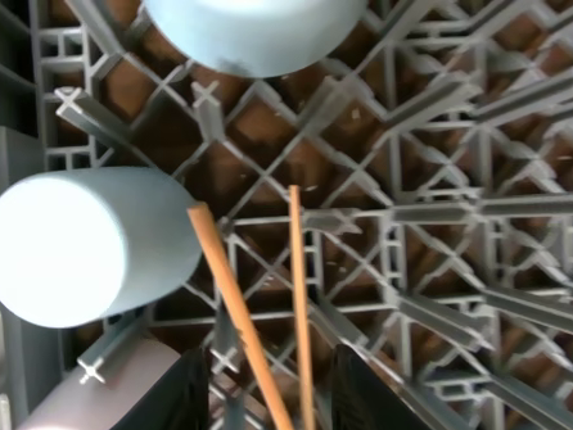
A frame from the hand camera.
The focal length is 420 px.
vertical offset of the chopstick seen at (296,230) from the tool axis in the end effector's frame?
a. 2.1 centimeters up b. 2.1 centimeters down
b
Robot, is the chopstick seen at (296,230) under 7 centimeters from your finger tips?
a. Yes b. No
b
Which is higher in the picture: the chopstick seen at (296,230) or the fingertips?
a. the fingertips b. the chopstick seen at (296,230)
b
